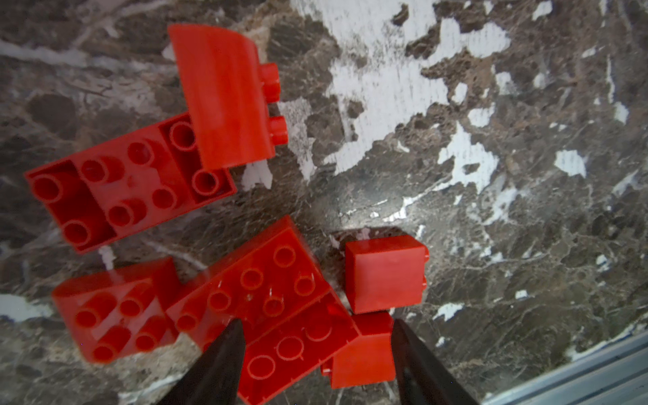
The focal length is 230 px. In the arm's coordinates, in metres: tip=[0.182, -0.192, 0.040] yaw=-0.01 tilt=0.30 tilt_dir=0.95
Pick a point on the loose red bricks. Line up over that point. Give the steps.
Loose red bricks: pixel (252, 291)
Where the gripper would land: (311, 306)
Error right in the picture ≈ -0.026 m
Error up in the picture ≈ 0.013 m
Picture right, in the arm's axes = (cos(yaw), sin(yaw)) = (cos(-0.01), sin(-0.01)) = (1.000, -0.010)
Picture up, in the arm's axes = (-sin(yaw), cos(yaw)) = (0.010, 1.000)
Move = error right × picture right + error up × picture up = -0.026 × (1.000, -0.010) + 0.013 × (0.010, 1.000) = (-0.026, 0.013) m
New position = tip + move = (0.182, -0.192) + (-0.026, 0.013) = (0.156, -0.179) m
Length of the move = √((-0.026)² + 0.013²) = 0.029 m
Already lined up (within 0.02 m)? 0.029 ≥ 0.02, so no
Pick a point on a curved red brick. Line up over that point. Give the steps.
Curved red brick: pixel (221, 95)
Where the gripper would land: (311, 306)
Error right in the picture ≈ -0.028 m
Error up in the picture ≈ 0.083 m
Picture right, in the arm's axes = (cos(yaw), sin(yaw)) = (cos(-0.01), sin(-0.01)) = (1.000, -0.010)
Picture up, in the arm's axes = (-sin(yaw), cos(yaw)) = (0.010, 1.000)
Move = error right × picture right + error up × picture up = -0.028 × (1.000, -0.010) + 0.083 × (0.010, 1.000) = (-0.027, 0.083) m
New position = tip + move = (0.182, -0.192) + (-0.027, 0.083) = (0.155, -0.109) m
Length of the move = √((-0.027)² + 0.083²) = 0.087 m
Already lined up (within 0.02 m)? 0.087 ≥ 0.02, so no
